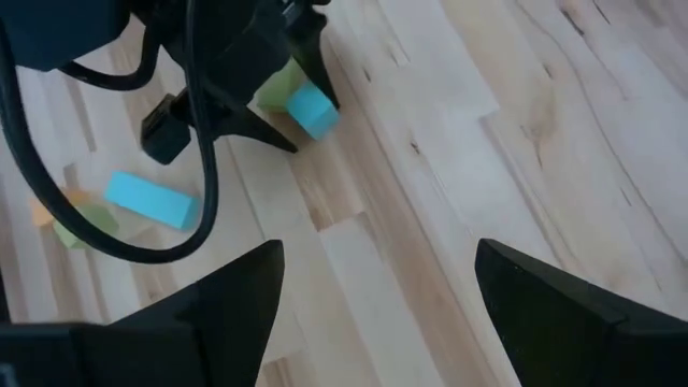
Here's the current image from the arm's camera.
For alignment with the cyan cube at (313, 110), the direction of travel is left.
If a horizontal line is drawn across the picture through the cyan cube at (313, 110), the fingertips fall below it.
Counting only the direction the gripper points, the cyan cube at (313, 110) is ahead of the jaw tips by 18.6 centimetres.
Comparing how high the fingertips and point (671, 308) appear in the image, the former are higher.
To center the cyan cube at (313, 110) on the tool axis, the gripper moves 3.9 centimetres to the left and 2.2 centimetres up.
